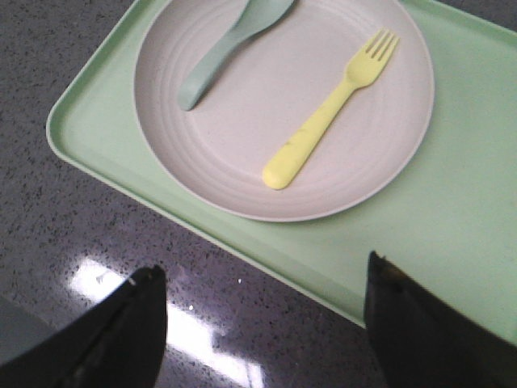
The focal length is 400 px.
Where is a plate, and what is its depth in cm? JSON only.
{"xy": [219, 170], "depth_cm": 30.6}
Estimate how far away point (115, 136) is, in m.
0.323
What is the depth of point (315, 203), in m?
0.281
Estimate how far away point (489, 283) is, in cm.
27.6
